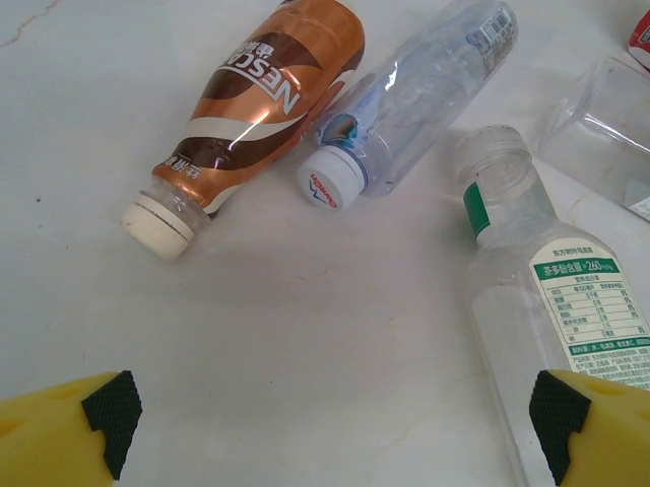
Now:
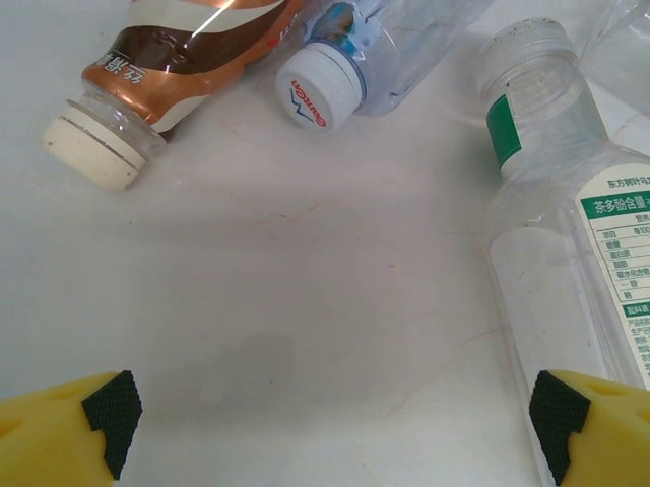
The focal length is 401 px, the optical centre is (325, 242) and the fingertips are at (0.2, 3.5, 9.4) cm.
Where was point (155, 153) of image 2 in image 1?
[200, 228]
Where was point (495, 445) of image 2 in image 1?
[483, 472]
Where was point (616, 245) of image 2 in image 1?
[562, 299]
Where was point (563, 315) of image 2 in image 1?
[527, 356]
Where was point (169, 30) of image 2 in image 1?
[219, 140]
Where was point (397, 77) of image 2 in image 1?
[391, 169]
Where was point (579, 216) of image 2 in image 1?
[533, 278]
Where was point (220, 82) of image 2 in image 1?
[254, 173]
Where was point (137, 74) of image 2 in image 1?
[195, 172]
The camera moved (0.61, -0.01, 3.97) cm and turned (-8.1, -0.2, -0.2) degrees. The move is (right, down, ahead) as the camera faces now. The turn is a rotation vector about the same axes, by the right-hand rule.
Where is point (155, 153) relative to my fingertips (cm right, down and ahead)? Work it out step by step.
In image 1: (200, 228)
Lens distortion: small
Without the rotation = (200, 228) rotated by (8.1, 0.2, 0.2) degrees = (200, 170)
Shift in x = 200 - 155 = 45 px
Pixels from centre = 200 - 325 = -125 px
Depth = (focal length × move right - pixels from centre × move ahead) / shift = (401 × 0.61 - (-125) × 3.97) / 45 = (244.61 - (-496.25)) / 45 = 740.86 / 45 = 16.5 cm
Right of the camera = (x - centre x) × depth / focal length = (155 - 325) × 16.5 / 401 = -7.0 cm
Down from the camera = (y - centre y) × depth / focal length = (153 - 242) × 16.5 / 401 = -3.7 cm
Offset = (right, down, depth) - fingertips = (-7.0, -3.7, 16.5) - (0.2, 3.5, 9.4) = (-7.2, -7.2, 7.1) cm
Between the fingers? no
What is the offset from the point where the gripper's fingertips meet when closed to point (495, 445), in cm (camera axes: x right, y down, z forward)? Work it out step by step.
In image 1: (483, 472)
Lens distortion: small
Without the rotation = (483, 472) rotated by (8.1, 0.2, 0.2) degrees = (473, 403)
Shift in y = 403 - 445 = -42 px
Pixels from centre = 403 - 242 = 161 px
Depth = (focal length × move down - pixels from centre × move ahead) / shift = (401 × (-0.01) - 161 × 3.97) / (-42) = (-4.01 - 639.17) / (-42) = -643.18 / (-42) = 15.3 cm
Right of the camera ≈ 6.6 cm
Down from the camera ≈ 7.9 cm
Offset = (right, down, depth) - fingertips = (6.6, 7.9, 15.3) - (0.2, 3.5, 9.4) = (6.4, 4.4, 5.9) cm
Between the fingers? no
